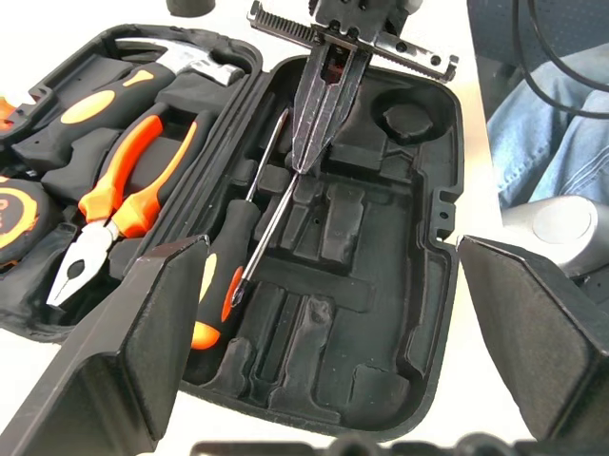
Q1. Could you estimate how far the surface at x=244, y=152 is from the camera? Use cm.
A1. 23.9 centimeters

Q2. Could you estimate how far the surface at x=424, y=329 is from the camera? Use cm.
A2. 17.9 centimeters

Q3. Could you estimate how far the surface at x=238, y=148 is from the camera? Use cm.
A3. 23.8 centimeters

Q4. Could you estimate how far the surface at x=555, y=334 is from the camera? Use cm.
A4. 6.4 centimeters

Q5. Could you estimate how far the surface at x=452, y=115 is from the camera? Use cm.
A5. 26.0 centimeters

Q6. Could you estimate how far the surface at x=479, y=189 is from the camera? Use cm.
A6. 25.9 centimeters

